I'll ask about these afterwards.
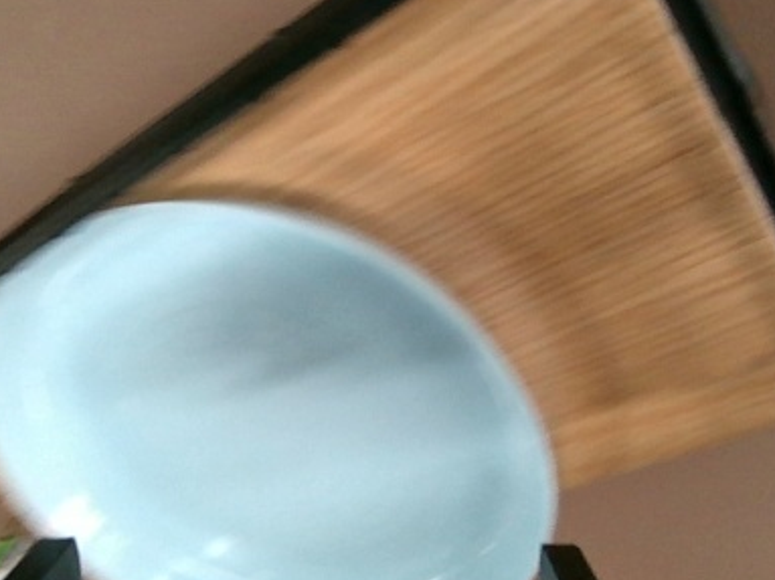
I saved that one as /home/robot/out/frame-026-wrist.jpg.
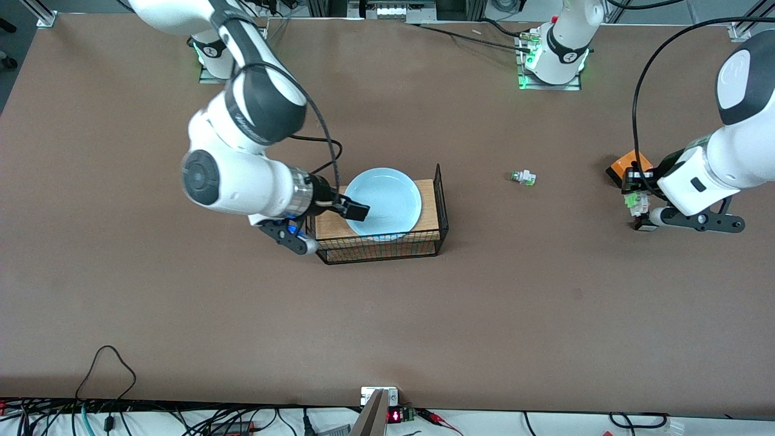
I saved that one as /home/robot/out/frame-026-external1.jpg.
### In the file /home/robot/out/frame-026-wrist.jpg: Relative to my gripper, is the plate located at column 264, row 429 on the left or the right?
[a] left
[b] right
a

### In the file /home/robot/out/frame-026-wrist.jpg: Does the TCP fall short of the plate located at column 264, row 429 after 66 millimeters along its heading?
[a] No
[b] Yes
b

